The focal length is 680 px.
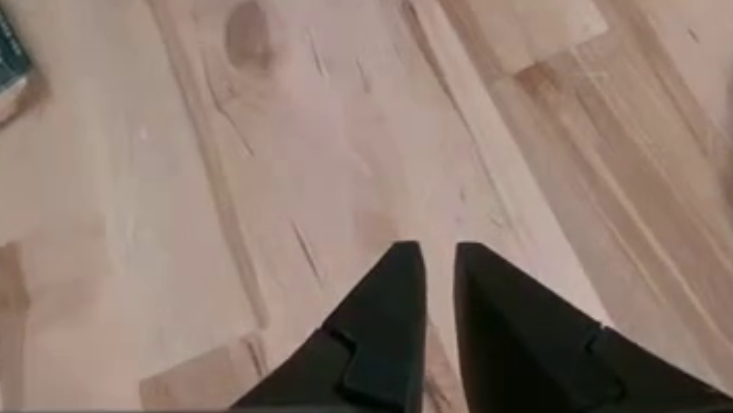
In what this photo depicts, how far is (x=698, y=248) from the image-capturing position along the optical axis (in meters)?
0.181

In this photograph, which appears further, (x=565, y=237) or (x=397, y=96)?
(x=397, y=96)

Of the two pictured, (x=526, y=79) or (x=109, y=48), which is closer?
(x=526, y=79)

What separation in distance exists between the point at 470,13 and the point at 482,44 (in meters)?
0.013

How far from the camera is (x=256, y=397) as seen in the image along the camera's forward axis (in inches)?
2.47

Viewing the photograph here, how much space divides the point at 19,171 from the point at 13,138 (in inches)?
0.57

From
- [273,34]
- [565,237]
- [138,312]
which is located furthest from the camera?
[273,34]

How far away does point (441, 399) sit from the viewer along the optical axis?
18.5cm

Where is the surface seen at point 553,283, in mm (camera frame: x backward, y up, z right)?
(-187, -21, 51)

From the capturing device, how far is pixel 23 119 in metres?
0.248

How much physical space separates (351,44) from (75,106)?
4.09 inches

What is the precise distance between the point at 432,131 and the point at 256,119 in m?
0.060

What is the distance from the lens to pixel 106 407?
0.206 m

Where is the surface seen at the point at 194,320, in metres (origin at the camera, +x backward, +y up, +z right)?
(-0.208, -0.034, -0.052)

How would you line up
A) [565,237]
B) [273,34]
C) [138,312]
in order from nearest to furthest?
[565,237] → [138,312] → [273,34]

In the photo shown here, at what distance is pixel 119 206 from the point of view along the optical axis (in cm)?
22.7

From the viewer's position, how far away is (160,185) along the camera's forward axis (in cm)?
22.6

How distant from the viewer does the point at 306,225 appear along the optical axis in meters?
0.209

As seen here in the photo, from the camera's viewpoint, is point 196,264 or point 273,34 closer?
point 196,264

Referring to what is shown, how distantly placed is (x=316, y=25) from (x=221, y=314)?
0.334ft

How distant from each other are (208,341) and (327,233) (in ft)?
0.154

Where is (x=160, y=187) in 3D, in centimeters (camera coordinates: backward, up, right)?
(-22.6, 0.7, -6.8)

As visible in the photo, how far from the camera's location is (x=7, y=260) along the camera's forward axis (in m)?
0.230
